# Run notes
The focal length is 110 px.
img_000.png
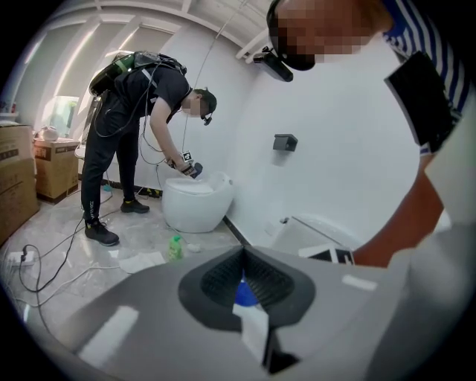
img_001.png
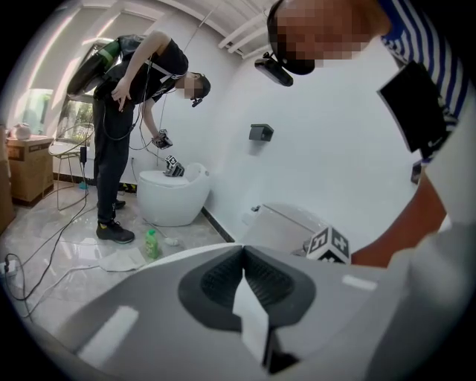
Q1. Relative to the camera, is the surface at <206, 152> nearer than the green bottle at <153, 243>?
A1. no

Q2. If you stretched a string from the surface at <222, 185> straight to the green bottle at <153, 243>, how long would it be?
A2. 851 millimetres

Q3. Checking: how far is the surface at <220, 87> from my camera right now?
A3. 1418 millimetres

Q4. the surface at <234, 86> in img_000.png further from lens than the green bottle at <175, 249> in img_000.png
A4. yes

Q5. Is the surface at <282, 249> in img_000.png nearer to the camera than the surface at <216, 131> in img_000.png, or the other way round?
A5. the surface at <282, 249> in img_000.png

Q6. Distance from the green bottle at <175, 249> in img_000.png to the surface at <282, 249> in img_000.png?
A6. 621 millimetres

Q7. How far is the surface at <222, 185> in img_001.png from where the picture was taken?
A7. 1230 millimetres

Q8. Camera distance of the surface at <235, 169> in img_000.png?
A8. 1470 millimetres

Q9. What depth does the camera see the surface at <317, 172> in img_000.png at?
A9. 687 millimetres

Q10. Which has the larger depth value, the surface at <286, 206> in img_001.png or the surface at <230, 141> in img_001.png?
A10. the surface at <230, 141> in img_001.png

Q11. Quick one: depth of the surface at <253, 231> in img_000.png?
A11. 1058 millimetres

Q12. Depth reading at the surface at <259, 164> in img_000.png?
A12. 1142 millimetres

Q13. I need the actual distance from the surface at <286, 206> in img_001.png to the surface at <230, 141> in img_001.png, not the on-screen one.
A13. 1048 millimetres

